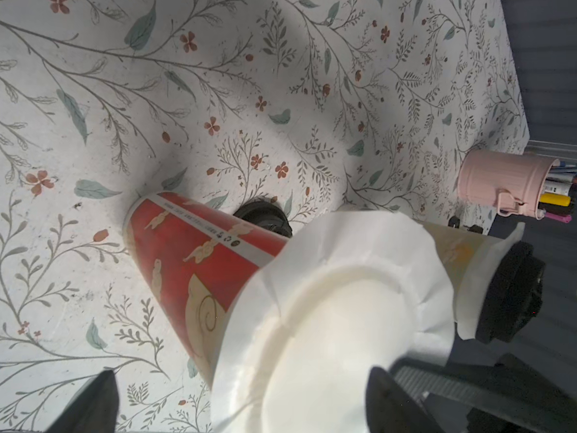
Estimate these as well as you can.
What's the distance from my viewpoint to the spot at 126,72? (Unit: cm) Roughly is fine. 21
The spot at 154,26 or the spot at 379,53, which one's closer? spot at 154,26
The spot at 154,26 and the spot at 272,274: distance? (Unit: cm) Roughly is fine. 20
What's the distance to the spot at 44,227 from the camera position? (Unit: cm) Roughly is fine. 20
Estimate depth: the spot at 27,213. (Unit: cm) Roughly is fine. 19
